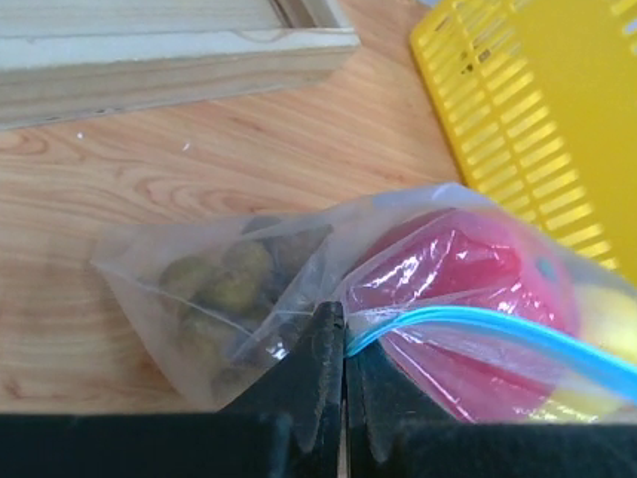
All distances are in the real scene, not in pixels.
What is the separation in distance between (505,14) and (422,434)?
1.737ft

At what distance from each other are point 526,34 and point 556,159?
0.109m

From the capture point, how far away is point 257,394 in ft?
0.295

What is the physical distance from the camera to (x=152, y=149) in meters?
0.348

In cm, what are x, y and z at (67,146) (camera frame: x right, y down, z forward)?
(-13.3, -4.9, 31.5)

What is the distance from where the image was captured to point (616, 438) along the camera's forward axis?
33 millimetres

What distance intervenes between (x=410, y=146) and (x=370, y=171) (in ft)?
0.243

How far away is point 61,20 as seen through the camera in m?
0.339

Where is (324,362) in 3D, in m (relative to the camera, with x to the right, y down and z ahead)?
(0.001, 0.022, 0.104)

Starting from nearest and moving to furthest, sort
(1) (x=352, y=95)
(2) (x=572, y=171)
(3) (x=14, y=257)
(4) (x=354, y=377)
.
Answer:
(4) (x=354, y=377)
(3) (x=14, y=257)
(2) (x=572, y=171)
(1) (x=352, y=95)

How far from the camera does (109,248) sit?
0.305 m

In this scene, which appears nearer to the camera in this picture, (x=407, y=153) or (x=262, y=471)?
(x=262, y=471)

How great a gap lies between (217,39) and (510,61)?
0.276 metres

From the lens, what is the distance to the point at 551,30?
46.4cm

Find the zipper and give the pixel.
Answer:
[560,352]

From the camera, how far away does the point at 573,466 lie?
3.2 cm

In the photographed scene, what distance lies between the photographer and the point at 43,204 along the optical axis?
0.963 ft

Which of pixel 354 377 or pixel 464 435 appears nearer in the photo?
pixel 464 435
